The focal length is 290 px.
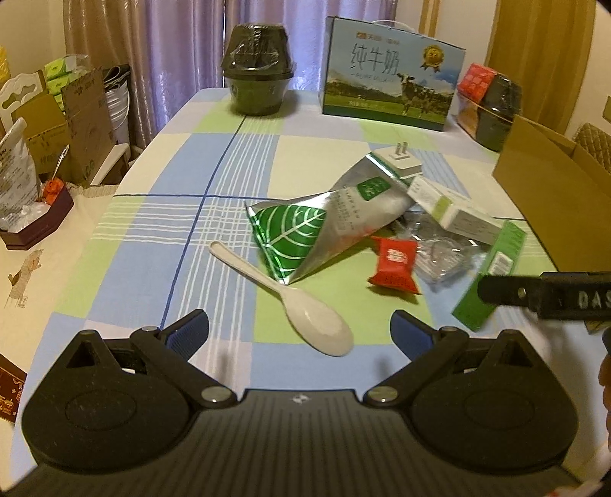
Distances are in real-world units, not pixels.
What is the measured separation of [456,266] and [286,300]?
16.4 centimetres

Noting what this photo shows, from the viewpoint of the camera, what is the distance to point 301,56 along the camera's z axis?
3.904ft

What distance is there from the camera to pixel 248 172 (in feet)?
1.137

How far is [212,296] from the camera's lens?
218 millimetres

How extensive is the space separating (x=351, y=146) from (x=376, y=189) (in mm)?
185

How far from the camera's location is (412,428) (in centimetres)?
4.7

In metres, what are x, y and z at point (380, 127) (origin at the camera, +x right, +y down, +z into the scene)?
(0.152, -0.220, 0.497)

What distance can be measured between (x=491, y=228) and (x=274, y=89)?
0.400 m

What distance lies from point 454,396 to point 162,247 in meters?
0.261

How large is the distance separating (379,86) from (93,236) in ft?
1.704

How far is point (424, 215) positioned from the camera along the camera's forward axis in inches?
10.45

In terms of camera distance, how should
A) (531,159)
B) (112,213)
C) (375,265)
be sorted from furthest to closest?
(531,159) > (112,213) > (375,265)

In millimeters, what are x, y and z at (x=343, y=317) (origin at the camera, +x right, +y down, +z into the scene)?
(33, 57, 214)

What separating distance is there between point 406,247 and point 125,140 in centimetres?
148.3

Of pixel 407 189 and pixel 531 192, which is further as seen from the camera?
pixel 531 192

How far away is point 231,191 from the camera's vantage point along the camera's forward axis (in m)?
0.319

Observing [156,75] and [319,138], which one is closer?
[319,138]

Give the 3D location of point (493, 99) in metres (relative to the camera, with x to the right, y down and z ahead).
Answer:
(0.407, -0.301, 0.440)

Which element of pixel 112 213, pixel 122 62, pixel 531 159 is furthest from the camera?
pixel 122 62

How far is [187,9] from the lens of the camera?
0.941 m

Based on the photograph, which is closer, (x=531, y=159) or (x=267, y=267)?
(x=267, y=267)

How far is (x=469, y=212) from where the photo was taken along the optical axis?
0.236m

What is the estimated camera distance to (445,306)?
22.6cm
